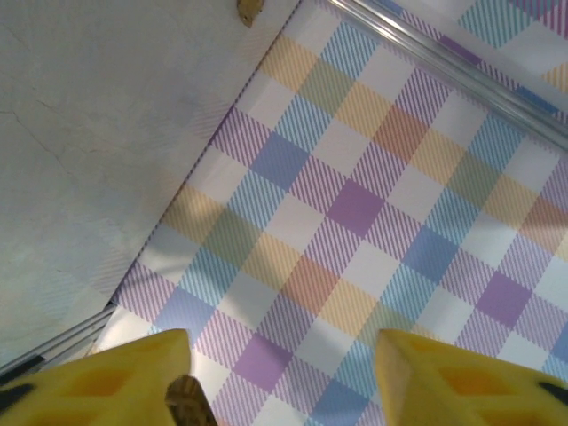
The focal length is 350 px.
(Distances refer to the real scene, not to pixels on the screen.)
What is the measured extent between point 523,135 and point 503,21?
0.25 meters

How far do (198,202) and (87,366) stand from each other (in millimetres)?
616

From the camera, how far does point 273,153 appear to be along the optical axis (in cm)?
68.3

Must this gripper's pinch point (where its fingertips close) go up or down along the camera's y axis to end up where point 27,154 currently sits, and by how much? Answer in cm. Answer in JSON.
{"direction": "up", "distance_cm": 7.3}

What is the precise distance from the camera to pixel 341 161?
2.260 feet

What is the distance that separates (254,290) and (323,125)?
351 millimetres

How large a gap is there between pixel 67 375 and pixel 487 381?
8.0 centimetres

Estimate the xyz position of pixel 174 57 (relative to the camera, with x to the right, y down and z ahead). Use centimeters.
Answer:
(-9.7, -14.6, 32.1)

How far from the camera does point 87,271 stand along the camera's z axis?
42.2cm

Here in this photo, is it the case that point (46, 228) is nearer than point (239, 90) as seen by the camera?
Yes

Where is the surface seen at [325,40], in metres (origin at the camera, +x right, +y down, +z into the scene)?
(0.092, -0.347, 0.691)

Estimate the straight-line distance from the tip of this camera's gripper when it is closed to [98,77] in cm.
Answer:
23.3

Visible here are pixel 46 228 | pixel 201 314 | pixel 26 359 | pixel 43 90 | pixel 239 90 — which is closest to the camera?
pixel 43 90

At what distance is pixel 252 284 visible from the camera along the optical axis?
2.214ft

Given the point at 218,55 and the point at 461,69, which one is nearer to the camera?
the point at 218,55

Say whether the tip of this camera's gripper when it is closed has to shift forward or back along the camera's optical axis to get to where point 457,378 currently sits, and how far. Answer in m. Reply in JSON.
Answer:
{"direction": "back", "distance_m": 0.021}

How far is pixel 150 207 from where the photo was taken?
50.6cm

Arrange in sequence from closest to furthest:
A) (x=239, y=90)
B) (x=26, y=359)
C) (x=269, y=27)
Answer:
(x=26, y=359)
(x=269, y=27)
(x=239, y=90)

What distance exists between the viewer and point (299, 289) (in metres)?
0.68

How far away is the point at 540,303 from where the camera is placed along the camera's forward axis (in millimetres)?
694

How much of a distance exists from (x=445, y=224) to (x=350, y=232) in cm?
19.5

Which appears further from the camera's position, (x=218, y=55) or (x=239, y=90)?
(x=239, y=90)

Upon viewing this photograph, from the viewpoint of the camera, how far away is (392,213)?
690mm

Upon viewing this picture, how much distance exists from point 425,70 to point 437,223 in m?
0.31

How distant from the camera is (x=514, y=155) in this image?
70.1 cm

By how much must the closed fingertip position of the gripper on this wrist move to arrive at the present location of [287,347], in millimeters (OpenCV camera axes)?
(17, 223, 582)

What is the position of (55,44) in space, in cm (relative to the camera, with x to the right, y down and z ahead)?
(-12.4, -9.4, 19.1)
